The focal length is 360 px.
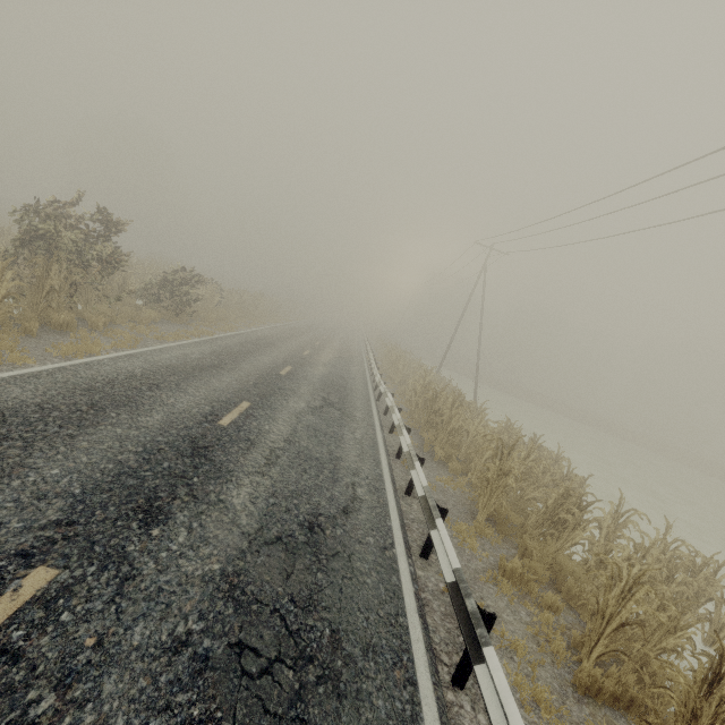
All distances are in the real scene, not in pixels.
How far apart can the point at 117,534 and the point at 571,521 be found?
26.1 feet

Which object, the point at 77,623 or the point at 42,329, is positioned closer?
the point at 77,623

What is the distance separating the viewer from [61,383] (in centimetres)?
665

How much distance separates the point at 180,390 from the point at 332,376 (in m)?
8.33

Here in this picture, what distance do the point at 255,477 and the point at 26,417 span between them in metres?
3.36

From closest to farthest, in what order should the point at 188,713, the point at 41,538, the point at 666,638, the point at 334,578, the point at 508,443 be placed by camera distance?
the point at 188,713
the point at 41,538
the point at 334,578
the point at 666,638
the point at 508,443

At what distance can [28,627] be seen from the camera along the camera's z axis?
2703mm

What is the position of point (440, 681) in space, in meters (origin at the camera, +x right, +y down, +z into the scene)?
(0.81, 3.31, 3.77)

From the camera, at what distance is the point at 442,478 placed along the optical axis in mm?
9594

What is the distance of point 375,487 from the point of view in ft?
23.8

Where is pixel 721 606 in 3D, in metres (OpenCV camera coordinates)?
(6.78, 4.62, 6.86)

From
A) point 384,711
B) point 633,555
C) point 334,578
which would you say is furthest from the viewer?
point 633,555

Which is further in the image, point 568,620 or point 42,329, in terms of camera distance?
point 42,329

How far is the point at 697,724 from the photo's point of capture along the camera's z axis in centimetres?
322

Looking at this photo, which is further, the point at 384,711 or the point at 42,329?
the point at 42,329

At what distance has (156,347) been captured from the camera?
36.6 feet

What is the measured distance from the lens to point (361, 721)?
2990 mm

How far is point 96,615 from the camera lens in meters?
2.96

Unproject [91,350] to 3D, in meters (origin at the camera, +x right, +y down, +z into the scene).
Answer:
(-6.71, -0.29, 8.96)

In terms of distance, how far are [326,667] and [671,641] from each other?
4950mm
